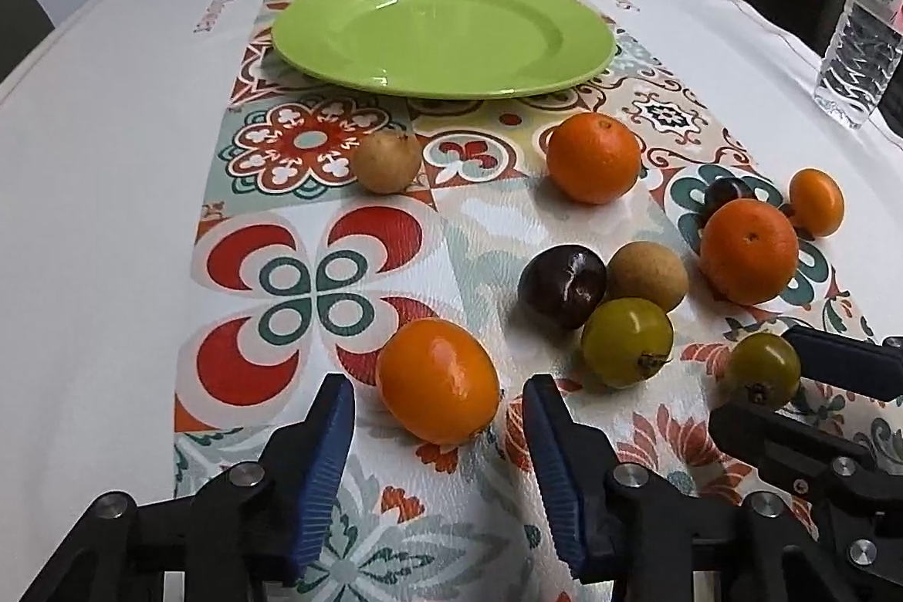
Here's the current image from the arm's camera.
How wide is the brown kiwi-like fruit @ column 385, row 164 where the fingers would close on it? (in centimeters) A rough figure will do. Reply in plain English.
Somewhere near 3 cm.

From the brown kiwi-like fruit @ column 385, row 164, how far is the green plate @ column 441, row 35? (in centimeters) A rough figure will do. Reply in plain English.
Around 16 cm.

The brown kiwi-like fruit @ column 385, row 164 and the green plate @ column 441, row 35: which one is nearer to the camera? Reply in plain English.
The brown kiwi-like fruit is nearer.

